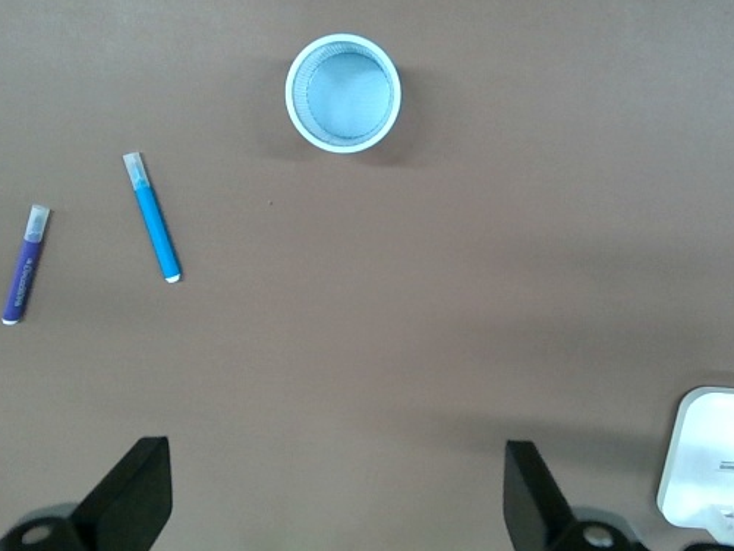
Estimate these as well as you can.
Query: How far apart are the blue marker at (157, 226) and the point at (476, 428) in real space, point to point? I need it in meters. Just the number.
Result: 0.397
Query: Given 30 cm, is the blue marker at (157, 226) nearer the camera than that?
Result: No.
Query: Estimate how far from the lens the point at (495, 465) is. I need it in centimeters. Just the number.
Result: 63.6
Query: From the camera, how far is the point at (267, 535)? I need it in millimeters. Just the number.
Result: 672
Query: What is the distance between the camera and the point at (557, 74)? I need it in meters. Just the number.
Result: 0.515
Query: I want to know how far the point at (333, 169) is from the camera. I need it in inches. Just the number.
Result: 21.6
